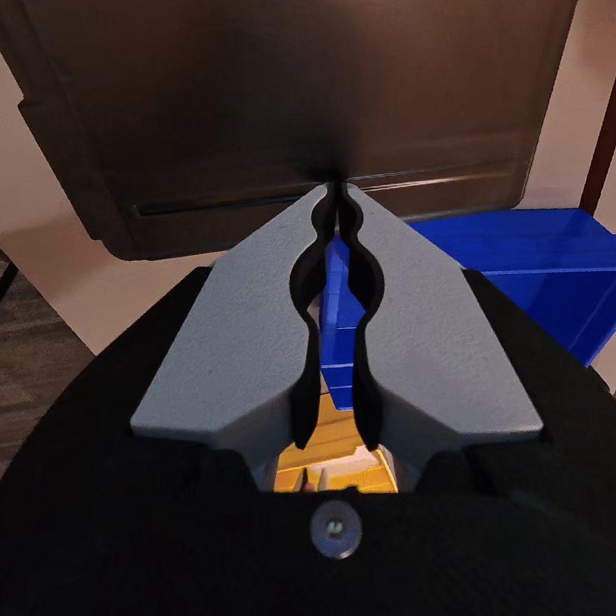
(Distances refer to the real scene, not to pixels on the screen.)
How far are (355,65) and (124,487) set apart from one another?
113 mm

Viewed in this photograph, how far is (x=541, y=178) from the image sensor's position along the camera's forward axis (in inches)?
16.11

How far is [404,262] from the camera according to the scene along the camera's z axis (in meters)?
0.095

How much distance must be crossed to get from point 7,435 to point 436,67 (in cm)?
260.9

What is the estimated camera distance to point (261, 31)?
10.7 cm

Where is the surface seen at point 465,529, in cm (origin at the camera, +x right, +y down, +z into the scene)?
(1.8, 2.4, 5.4)

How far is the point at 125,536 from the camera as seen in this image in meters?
0.056

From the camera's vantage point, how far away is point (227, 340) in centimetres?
8.1

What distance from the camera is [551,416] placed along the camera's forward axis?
0.068 metres

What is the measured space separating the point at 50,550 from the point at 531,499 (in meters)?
0.059

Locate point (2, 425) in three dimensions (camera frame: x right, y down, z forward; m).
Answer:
(-1.343, 0.476, 2.175)

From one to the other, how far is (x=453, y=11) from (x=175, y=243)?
12.0 centimetres

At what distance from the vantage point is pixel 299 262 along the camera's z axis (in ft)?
0.321

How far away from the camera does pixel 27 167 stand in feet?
1.192

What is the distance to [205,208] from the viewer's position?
5.96 inches

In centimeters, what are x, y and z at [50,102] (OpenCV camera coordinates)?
(-7.3, -5.9, 11.9)
